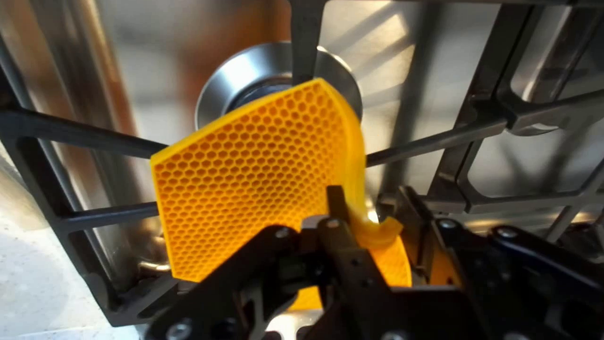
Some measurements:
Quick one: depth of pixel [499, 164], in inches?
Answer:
13.8
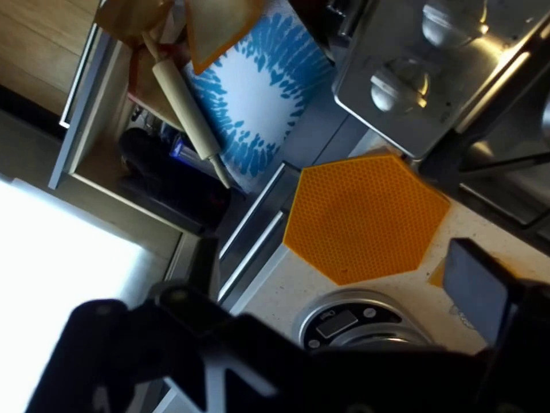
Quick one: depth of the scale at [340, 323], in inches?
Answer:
21.6
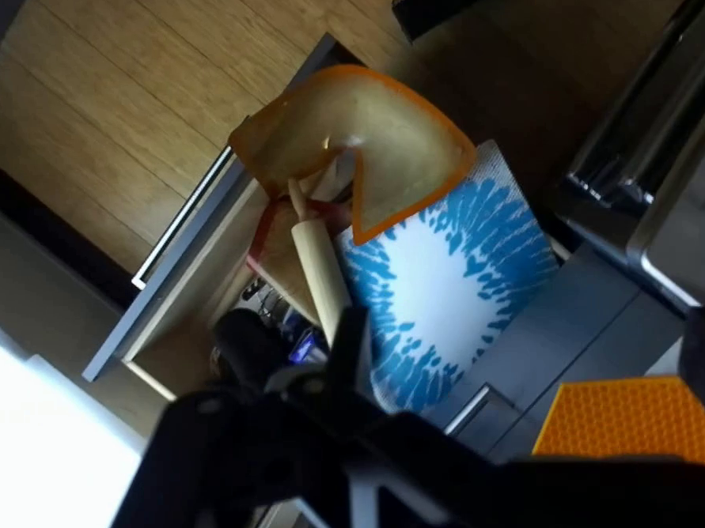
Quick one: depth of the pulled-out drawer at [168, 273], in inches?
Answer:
35.6
